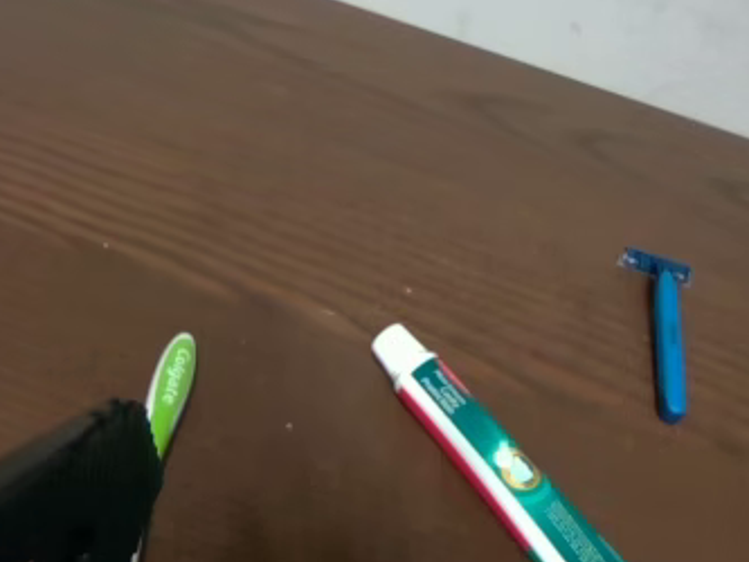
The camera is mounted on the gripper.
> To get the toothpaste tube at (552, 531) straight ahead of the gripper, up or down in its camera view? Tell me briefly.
The gripper should go down.
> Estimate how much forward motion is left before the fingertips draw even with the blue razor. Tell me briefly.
Roughly 10.4 inches.
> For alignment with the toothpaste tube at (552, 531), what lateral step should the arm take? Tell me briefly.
Should be 0.9 inches right.
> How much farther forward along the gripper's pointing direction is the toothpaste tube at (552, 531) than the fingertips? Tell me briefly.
I'd say 4.0 inches.
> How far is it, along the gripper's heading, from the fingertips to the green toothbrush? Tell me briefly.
About 5.1 inches, forward only.
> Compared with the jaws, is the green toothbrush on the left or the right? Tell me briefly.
Left, judging by the image.
